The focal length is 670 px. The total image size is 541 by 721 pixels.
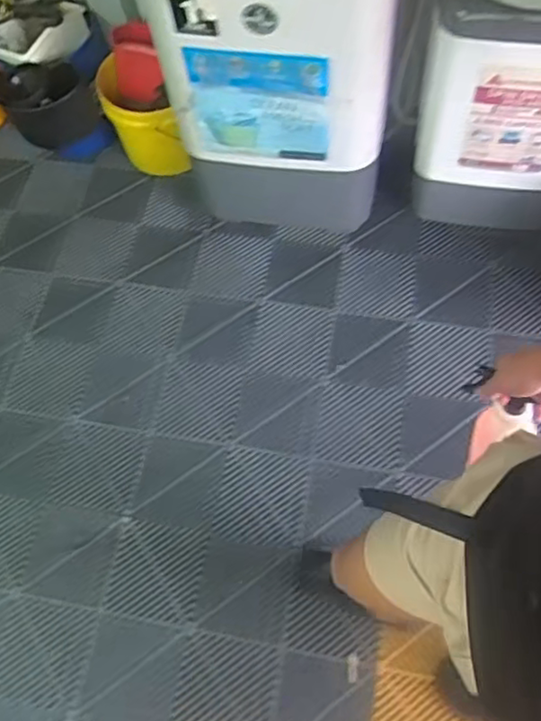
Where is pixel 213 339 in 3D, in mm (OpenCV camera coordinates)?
(-148, -58, 1737)

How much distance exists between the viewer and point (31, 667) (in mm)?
1454

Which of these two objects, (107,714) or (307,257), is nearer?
(107,714)

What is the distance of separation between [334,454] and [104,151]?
1.14 m

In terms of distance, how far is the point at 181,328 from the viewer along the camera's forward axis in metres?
1.75

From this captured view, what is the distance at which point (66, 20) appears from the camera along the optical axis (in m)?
1.70

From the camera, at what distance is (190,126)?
4.996 ft

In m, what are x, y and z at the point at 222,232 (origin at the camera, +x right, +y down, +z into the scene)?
(-0.133, -0.357, 1.820)

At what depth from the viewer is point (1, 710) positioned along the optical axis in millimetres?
1426

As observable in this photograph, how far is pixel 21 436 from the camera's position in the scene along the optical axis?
1.65m

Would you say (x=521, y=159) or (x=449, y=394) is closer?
(x=521, y=159)

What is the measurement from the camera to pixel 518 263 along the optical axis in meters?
1.73

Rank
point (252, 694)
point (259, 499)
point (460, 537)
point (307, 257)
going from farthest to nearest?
point (307, 257) → point (259, 499) → point (252, 694) → point (460, 537)

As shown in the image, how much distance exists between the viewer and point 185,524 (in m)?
1.54

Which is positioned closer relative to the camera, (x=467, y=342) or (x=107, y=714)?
(x=107, y=714)

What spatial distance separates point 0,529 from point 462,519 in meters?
1.21

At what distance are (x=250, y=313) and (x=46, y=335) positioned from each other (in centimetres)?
54.5

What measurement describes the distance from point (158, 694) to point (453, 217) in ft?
4.31

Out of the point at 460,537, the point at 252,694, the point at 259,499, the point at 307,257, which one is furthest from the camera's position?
the point at 307,257

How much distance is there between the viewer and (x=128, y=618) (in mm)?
1470

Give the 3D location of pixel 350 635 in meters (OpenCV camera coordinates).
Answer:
(0.166, 0.560, 1.439)

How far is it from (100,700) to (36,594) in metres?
0.25

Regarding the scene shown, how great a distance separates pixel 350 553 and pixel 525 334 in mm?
940
